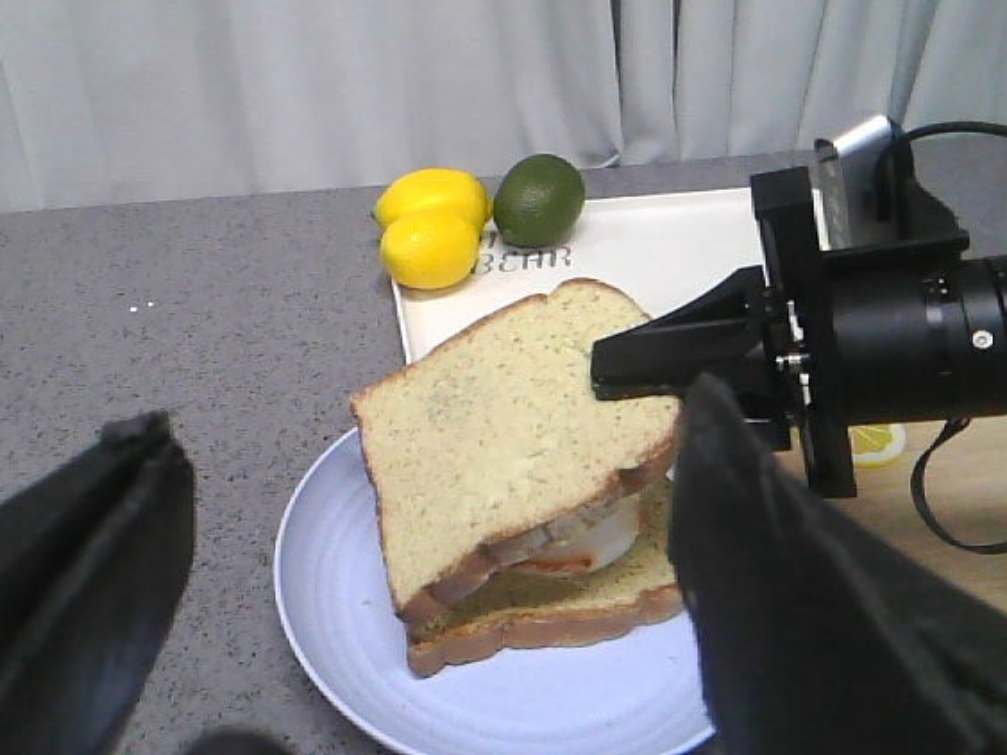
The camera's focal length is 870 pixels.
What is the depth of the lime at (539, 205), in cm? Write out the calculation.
Real size ≈ 7.1 cm
Edge pixels: (539, 154), (539, 246)
Apparent size = 246 - 154 = 92 px
Distance from the camera = focal length · real size / apparent size = 870 · 7.1 / 92 = 67.1 cm
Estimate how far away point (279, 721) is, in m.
0.36
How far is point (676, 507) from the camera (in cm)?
11.3
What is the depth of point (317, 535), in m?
0.42
